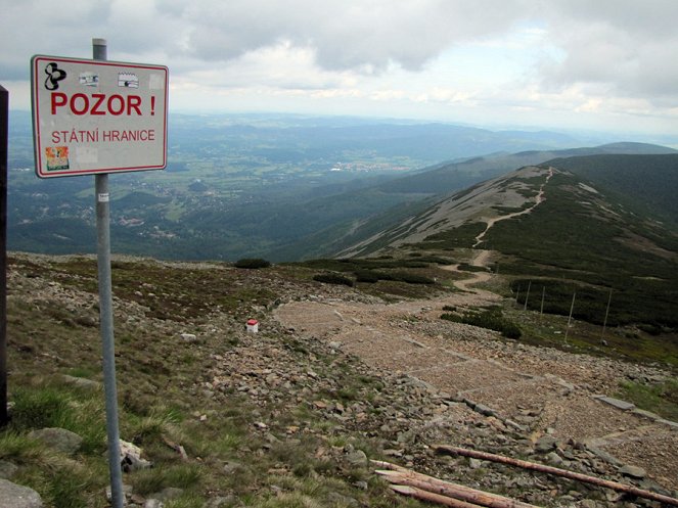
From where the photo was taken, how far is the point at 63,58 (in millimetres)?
3732

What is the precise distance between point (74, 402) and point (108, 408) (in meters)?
3.40

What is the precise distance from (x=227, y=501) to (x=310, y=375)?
789 centimetres

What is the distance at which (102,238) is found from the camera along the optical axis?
4141 millimetres

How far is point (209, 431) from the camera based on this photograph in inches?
346

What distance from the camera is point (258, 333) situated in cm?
1788

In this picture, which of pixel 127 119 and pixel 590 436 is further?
pixel 590 436

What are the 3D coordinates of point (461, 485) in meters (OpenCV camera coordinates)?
(2.41, 4.54, 9.05)

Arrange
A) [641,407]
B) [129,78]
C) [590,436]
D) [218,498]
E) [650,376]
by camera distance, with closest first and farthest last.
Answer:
[129,78]
[218,498]
[590,436]
[641,407]
[650,376]

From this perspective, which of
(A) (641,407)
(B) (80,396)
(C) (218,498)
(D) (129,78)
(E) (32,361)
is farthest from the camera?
(A) (641,407)

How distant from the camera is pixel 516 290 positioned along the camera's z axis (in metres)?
44.7

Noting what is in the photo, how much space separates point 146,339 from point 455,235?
70.8m

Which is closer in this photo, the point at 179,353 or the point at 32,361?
the point at 32,361

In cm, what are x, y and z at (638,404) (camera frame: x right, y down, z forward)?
(991, 497, 1523)

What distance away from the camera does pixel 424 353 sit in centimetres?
1800

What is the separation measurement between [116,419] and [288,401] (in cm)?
764

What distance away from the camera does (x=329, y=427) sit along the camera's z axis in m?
10.6

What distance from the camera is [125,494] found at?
18.6 ft

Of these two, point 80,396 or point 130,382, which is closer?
point 80,396

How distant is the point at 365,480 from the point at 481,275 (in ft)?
147

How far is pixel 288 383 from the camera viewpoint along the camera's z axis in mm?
12922

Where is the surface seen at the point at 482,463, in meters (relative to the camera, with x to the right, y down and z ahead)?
(3.12, 4.57, 10.05)

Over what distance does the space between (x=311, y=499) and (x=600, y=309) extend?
40.3 metres
